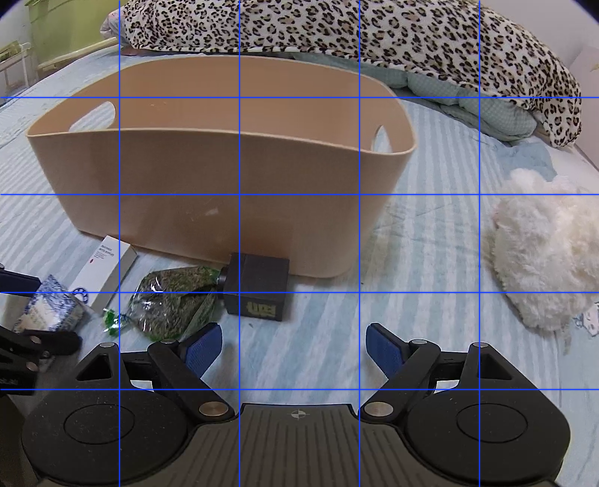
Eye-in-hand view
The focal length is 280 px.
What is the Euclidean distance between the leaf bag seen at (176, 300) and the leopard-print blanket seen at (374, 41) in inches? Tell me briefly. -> roughly 26.0 in
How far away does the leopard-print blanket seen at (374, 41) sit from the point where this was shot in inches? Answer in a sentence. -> The camera is 18.6 in from the leopard-print blanket seen at (374, 41).
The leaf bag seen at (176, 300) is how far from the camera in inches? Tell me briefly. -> Close to 6.2 in.
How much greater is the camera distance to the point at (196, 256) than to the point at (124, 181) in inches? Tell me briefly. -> Around 2.2 in, I think.
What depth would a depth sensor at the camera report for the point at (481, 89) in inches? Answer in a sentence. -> The camera is 17.8 in from the point at (481, 89).
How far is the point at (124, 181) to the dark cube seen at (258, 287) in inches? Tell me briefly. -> About 4.2 in.
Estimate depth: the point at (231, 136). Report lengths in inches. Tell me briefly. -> Depth: 4.4 in.
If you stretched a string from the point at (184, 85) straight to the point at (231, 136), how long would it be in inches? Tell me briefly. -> Looks like 9.3 in.
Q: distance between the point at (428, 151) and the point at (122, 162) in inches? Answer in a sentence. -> The distance is about 16.6 in.
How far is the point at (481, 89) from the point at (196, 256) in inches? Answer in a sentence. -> That's roughly 27.1 in.
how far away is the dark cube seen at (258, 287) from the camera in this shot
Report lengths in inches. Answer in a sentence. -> That's 6.7 in.
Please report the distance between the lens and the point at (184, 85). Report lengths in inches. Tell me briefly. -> Looks like 10.3 in.
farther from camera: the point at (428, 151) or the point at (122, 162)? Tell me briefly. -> Looks like the point at (428, 151).
